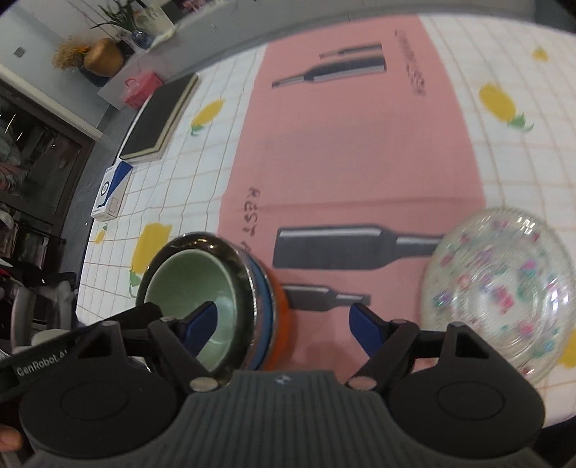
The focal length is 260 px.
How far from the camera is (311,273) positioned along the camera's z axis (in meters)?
0.25

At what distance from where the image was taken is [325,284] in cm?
24.1

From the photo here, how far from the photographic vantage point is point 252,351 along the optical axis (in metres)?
0.16

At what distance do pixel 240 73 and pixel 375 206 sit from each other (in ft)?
1.21

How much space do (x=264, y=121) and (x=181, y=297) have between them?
0.26 m

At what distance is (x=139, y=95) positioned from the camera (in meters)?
1.48

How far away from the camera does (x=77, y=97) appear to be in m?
1.59

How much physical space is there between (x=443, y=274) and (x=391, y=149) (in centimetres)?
14.0

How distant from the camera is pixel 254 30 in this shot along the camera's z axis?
1173 mm

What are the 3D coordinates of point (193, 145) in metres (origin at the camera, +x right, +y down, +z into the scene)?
(-0.144, -0.157, 0.399)

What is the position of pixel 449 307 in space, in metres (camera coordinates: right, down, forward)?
(0.125, 0.048, 0.172)

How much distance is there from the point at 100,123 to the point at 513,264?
278.4 centimetres

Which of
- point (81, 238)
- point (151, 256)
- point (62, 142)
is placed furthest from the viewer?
point (62, 142)

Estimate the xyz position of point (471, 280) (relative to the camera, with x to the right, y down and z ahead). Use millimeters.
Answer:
(145, 29, 171)

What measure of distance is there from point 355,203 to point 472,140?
14.8cm

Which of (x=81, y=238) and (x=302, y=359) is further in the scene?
(x=81, y=238)

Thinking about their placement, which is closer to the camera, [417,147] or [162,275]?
[162,275]

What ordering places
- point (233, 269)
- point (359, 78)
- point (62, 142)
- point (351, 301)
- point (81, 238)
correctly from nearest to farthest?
1. point (233, 269)
2. point (351, 301)
3. point (359, 78)
4. point (81, 238)
5. point (62, 142)

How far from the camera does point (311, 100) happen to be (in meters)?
0.32

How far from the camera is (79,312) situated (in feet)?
1.44

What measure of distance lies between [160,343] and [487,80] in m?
0.40

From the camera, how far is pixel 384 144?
0.842ft

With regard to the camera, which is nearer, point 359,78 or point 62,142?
point 359,78
